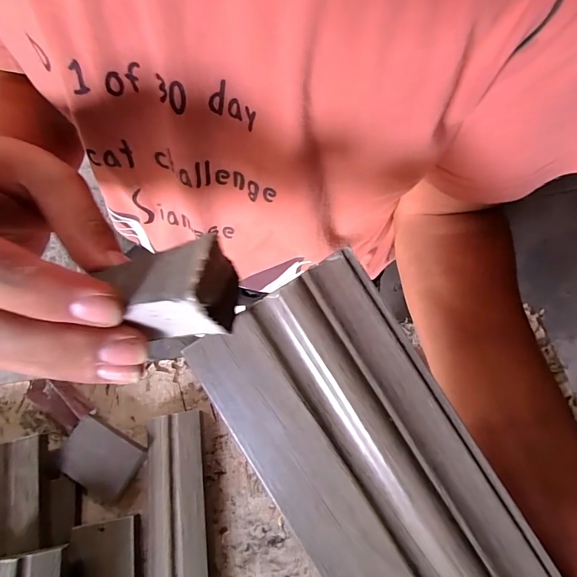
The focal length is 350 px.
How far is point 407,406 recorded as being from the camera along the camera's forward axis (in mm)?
127

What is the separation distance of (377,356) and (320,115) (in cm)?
11.9

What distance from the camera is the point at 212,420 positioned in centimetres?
50.7

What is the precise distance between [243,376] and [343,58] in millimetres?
136

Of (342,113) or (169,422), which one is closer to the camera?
(342,113)

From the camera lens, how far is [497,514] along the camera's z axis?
125mm

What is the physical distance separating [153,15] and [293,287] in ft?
0.442

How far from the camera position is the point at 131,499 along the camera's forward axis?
1.526ft

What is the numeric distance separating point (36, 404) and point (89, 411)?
9.0 centimetres

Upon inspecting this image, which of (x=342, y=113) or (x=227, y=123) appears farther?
(x=227, y=123)

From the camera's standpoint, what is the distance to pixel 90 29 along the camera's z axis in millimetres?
162

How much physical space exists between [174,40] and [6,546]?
22.31 inches

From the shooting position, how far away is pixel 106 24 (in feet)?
0.522

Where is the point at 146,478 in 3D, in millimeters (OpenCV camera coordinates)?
(-192, 256, 475)

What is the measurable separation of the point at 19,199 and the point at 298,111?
12.6cm

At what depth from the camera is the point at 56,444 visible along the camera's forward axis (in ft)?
1.626

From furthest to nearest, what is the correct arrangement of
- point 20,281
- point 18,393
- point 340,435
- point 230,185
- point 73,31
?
point 18,393
point 230,185
point 73,31
point 340,435
point 20,281

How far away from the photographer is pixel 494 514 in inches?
4.93

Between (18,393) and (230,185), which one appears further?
(18,393)

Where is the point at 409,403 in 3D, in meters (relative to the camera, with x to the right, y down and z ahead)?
(0.044, 0.042, 0.127)

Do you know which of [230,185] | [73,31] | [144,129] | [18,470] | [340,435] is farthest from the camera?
[18,470]

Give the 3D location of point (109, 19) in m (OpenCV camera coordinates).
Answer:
(-0.080, -0.120, 0.158)

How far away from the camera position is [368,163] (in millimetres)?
207
